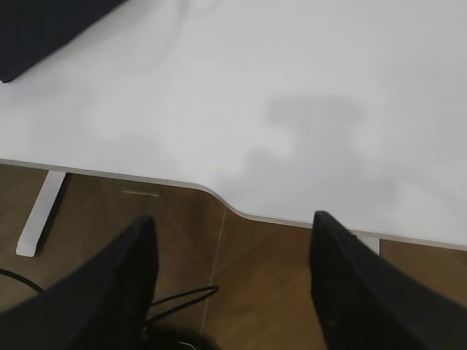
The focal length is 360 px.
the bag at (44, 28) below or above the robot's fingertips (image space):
above
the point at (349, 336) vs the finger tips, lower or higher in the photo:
lower
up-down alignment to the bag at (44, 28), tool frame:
up: 4 centimetres
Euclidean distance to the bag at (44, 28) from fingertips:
43 centimetres
